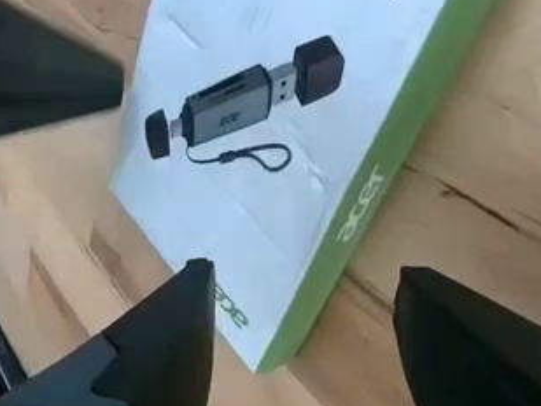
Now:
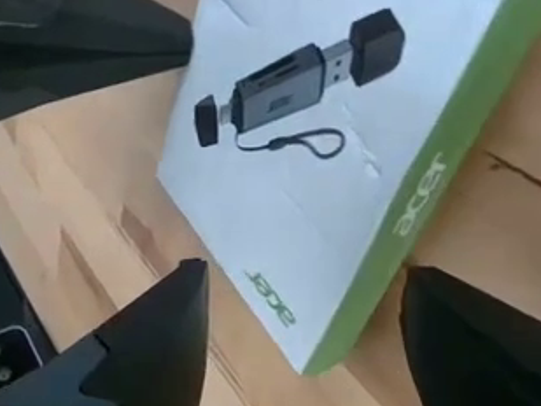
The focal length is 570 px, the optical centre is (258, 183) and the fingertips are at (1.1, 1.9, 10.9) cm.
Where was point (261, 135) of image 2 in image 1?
[211, 148]
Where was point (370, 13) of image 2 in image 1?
[311, 39]
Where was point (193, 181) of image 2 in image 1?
[147, 192]
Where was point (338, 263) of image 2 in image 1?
[287, 267]
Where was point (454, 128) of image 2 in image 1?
[390, 143]
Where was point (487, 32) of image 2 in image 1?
[418, 60]
